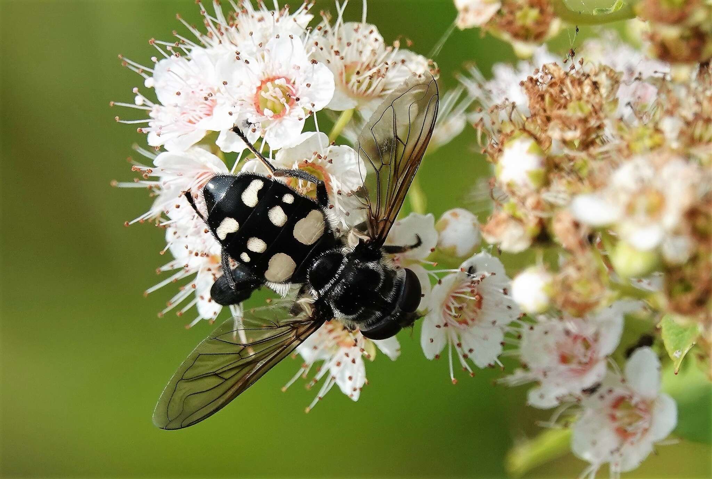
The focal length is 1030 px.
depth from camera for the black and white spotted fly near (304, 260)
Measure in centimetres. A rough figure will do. Estimated at 6 cm.
